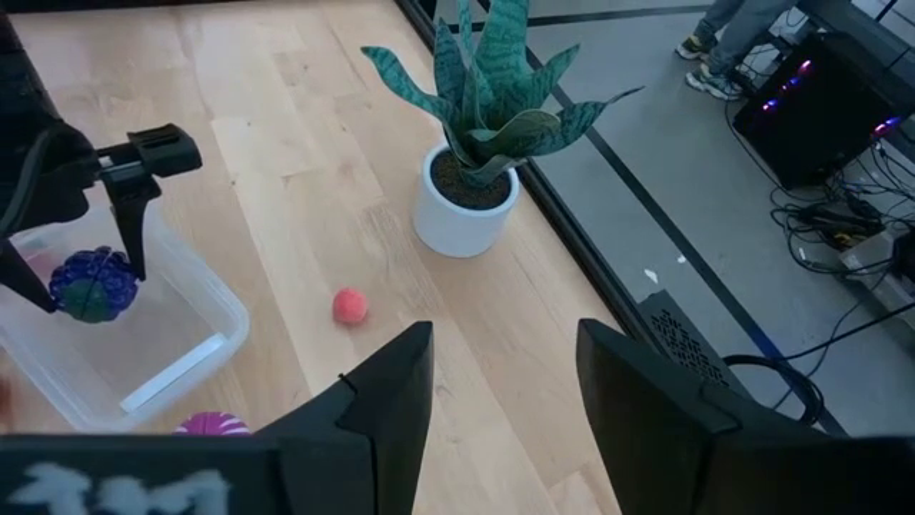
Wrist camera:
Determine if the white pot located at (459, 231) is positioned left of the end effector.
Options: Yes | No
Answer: Yes
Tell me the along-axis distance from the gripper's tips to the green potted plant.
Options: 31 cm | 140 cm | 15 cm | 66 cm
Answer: 31 cm
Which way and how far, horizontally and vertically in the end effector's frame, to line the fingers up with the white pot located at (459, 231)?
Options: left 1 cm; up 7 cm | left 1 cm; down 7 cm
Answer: left 1 cm; down 7 cm
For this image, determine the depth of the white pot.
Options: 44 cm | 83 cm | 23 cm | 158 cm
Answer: 44 cm
